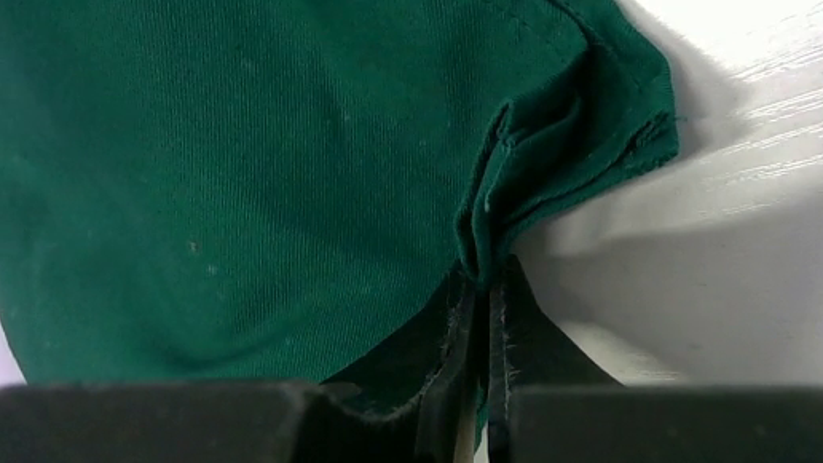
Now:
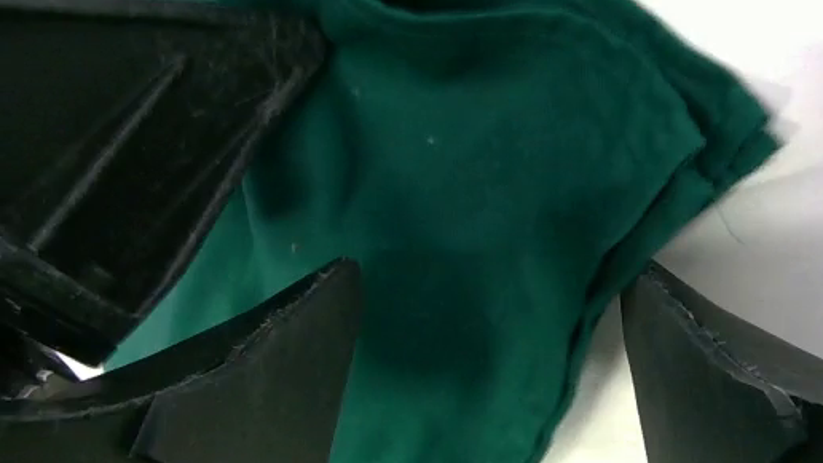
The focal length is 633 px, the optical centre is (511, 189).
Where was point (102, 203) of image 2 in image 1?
moved
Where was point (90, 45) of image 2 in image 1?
moved
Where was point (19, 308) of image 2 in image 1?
moved
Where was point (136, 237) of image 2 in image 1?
moved
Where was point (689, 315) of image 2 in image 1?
on the gripper
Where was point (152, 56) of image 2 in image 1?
moved
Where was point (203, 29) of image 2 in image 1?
moved
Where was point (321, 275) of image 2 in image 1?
on the gripper
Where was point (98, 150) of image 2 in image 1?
moved
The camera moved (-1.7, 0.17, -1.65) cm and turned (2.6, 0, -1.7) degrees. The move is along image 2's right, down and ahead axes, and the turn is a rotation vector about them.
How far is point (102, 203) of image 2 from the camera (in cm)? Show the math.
Match in image 1: it moved, so can't triangulate
Depth: about 11.4 cm
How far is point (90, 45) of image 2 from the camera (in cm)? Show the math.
Match in image 1: it moved, so can't triangulate
Depth: about 11.7 cm
